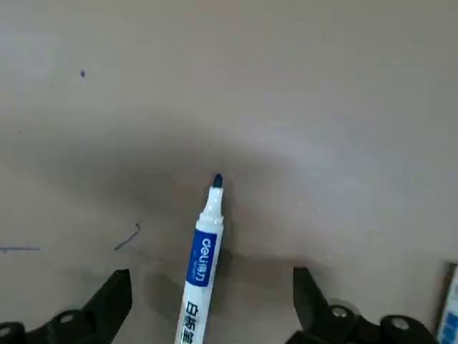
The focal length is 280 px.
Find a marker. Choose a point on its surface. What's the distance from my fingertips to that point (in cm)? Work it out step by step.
Where the fingertips would meet: pixel (214, 270), depth ~ 15.6 cm
Marker: pixel (203, 254), depth ~ 14.2 cm
Ahead = object depth - fingertip depth = 14.2 - 15.6 = -1.4 cm
Right of the fingertips ~ -0.5 cm
Down from the fingertips ~ -1.3 cm
Total distance = sqrt(ahead**2 + right**2 + down**2) = sqrt((-1.4)**2 + (-0.5)**2 + (-1.3)**2) = 2.0 cm
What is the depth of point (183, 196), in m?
0.155
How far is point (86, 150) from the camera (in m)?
0.157
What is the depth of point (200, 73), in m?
0.154
